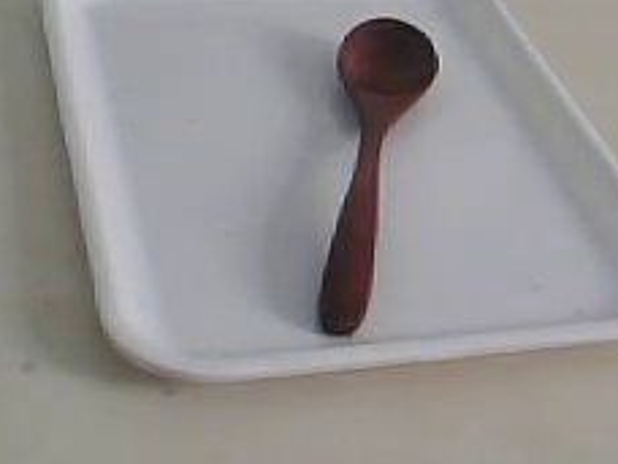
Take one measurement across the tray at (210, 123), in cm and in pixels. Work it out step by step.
Physical span: about 19.6 cm
Edge pixels: (75, 182), (590, 128)
Span in pixels = sqrt((590 - 75)^2 + (182 - 128)^2) = 518 px
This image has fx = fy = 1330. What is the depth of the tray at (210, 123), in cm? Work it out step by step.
Depth = focal length * physical span / span in pixels = 1330 * 19.6 / 518 = 50.3 cm
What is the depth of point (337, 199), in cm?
46.9
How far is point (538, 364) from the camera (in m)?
0.418
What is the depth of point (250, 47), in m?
0.548
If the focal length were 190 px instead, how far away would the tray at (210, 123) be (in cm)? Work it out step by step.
Depth = focal length * physical span / span in pixels = 190 * 19.6 / 518 = 7.2 cm
